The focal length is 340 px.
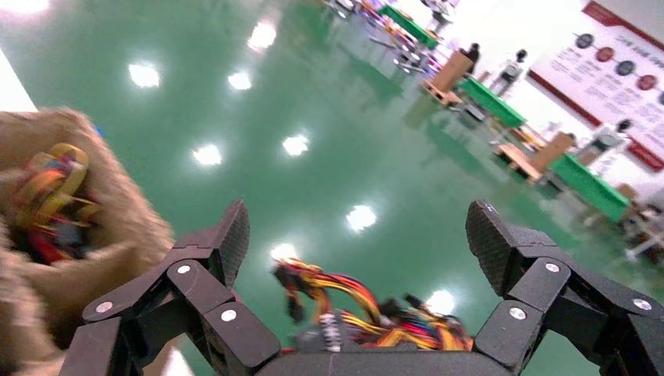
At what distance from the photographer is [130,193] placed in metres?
0.33

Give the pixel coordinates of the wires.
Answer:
[368,314]
